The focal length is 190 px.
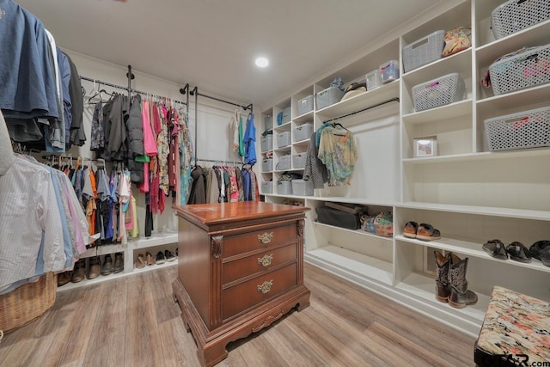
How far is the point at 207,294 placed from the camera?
1.01 m

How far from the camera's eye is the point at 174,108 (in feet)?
7.61

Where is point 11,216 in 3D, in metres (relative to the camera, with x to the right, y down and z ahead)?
(-1.65, 0.21, 1.20)

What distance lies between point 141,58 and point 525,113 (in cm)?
321

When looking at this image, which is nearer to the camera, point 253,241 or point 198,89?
point 253,241

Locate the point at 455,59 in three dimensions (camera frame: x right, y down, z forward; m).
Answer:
(1.35, -0.92, 1.43)

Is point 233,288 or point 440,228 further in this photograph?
point 440,228

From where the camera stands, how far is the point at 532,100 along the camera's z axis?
4.09ft

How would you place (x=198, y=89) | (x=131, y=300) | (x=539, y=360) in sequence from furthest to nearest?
(x=198, y=89), (x=131, y=300), (x=539, y=360)

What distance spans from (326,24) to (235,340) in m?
2.45

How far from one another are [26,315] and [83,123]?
1789 mm

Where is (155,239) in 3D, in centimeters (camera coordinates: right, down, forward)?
(-138, 65, 222)

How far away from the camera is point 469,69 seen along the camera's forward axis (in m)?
1.55

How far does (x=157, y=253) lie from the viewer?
2.37 metres

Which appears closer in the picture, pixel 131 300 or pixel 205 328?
pixel 205 328

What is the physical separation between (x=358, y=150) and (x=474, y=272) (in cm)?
149

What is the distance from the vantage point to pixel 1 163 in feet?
2.87

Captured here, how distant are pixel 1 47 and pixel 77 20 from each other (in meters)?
0.82

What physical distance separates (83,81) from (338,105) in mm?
2800

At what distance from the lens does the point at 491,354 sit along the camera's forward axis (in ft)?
1.72

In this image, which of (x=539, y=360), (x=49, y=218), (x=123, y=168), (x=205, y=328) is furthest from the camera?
(x=123, y=168)

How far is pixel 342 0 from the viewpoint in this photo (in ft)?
4.66

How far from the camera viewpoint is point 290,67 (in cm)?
227
